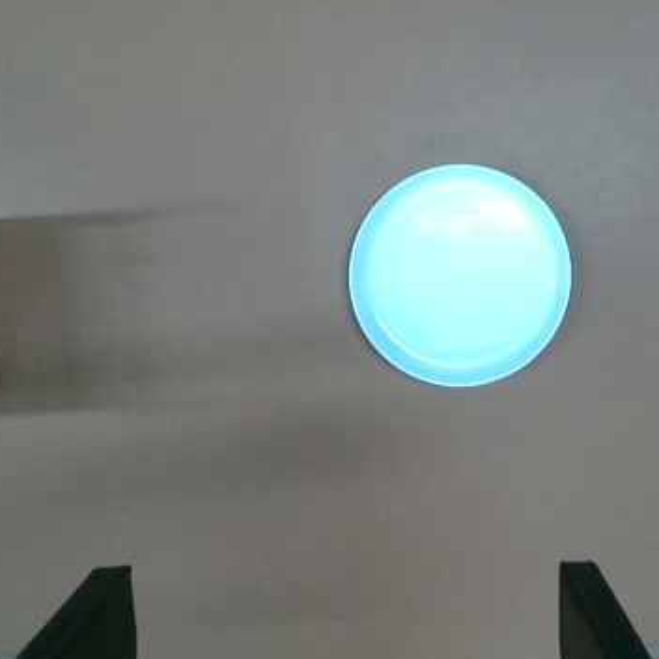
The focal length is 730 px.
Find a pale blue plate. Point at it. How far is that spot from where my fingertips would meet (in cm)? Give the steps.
Where the fingertips would meet: pixel (347, 577), depth: about 16.4 cm
Pale blue plate: pixel (462, 273), depth: about 61.1 cm
Forward = object depth - fingertip depth = 61.1 - 16.4 = 44.7 cm
Right of the fingertips: about 6.7 cm
Down from the fingertips: about -9.5 cm
Distance = sqrt(forward^2 + right^2 + down^2) = sqrt(44.7^2 + 6.7^2 + (-9.5)^2) = 46.2 cm
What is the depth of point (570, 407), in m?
0.62
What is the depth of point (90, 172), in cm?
61.5
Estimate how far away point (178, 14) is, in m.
0.60
